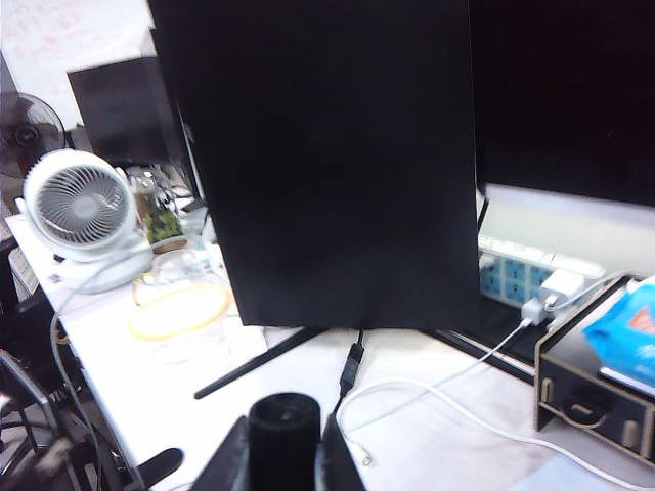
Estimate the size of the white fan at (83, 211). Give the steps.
Actual span: about 31.7 cm
Endpoints: (49, 154), (125, 282)
Apparent span = sqrt((125 - 49)^2 + (282 - 154)^2) = 149 px
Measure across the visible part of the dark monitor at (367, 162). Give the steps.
Actual span: about 34.5 cm
Endpoints: (199, 168), (473, 159)
Apparent span = sqrt((473 - 199)^2 + (168 - 159)^2) = 274 px
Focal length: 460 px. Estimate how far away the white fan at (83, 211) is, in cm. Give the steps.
Distance = focal length * actual span / apparent span = 460 * 31.7 / 149 = 97.9 cm
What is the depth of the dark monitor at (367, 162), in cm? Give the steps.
Distance = focal length * actual span / apparent span = 460 * 34.5 / 274 = 57.9 cm
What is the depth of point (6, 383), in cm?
111.9
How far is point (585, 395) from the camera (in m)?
0.45
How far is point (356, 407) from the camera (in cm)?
59.7
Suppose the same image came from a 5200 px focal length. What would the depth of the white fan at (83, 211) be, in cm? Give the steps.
Distance = focal length * actual span / apparent span = 5200 * 31.7 / 149 = 1106.3 cm
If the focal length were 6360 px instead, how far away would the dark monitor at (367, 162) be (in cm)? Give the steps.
Distance = focal length * actual span / apparent span = 6360 * 34.5 / 274 = 800.8 cm
